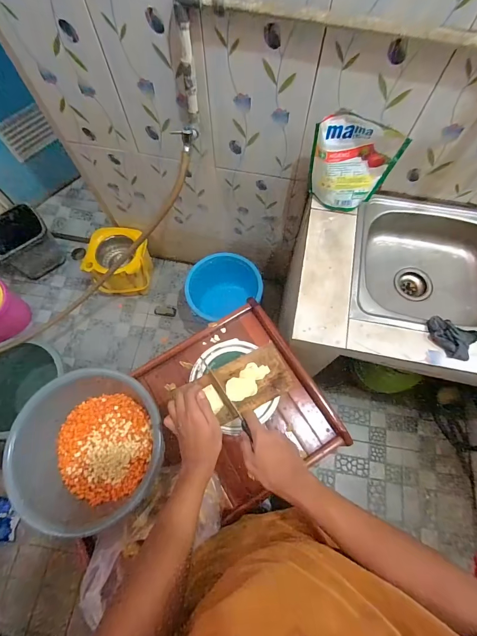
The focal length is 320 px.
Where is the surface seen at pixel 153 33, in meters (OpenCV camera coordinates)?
(-0.180, -0.601, 0.668)

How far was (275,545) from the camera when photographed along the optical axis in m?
0.398

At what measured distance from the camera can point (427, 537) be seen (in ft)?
3.944

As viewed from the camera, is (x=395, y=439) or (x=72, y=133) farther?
(x=395, y=439)

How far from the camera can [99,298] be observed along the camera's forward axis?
154.1 cm

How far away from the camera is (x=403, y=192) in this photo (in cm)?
87.9

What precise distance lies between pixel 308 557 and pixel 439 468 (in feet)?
4.038

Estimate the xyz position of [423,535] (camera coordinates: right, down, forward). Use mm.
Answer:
(705, 827, 1204)

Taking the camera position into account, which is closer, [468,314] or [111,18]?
[111,18]

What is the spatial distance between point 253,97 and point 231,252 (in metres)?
0.596

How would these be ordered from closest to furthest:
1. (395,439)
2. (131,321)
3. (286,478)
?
(286,478), (395,439), (131,321)

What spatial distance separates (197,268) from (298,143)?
599 millimetres

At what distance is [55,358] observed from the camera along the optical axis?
118.5 cm

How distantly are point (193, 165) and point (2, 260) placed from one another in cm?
109.1

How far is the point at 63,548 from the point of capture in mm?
1213

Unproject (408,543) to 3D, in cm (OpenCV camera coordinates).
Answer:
(19.3, 25.7, 36.0)

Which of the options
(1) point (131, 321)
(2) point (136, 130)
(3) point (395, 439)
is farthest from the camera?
(1) point (131, 321)

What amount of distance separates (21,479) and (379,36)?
3.586 ft

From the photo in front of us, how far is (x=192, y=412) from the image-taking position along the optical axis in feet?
1.666

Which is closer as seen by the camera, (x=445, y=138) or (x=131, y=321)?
(x=445, y=138)

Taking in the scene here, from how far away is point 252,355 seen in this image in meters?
0.615

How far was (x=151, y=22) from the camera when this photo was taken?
649 mm

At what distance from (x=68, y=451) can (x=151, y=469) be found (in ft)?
0.772
